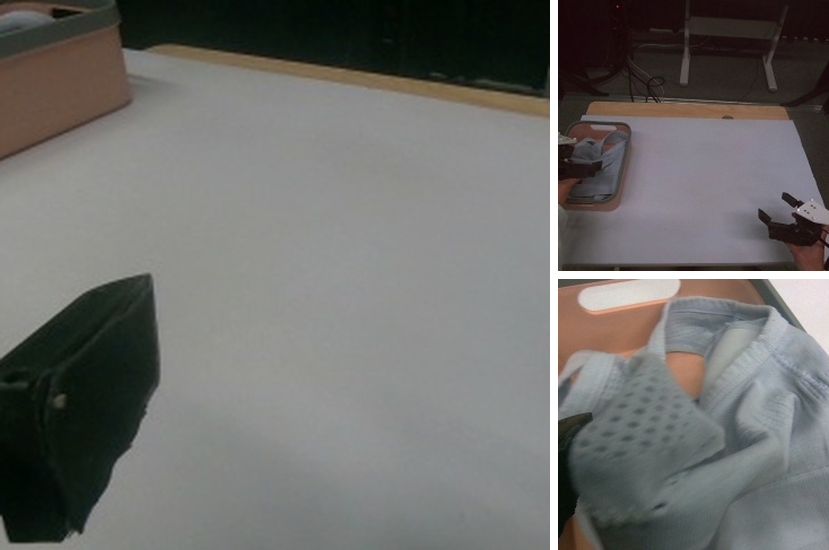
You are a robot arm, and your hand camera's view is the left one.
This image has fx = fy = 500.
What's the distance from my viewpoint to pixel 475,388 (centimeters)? Approx. 20.2 centimeters
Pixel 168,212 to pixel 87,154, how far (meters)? Approx. 0.132 meters
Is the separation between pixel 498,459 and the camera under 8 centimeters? No
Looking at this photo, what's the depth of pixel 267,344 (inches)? Approx. 9.3 inches
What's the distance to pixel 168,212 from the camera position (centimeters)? Approx. 33.9 centimeters
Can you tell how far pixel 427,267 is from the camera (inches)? Approx. 10.5 inches
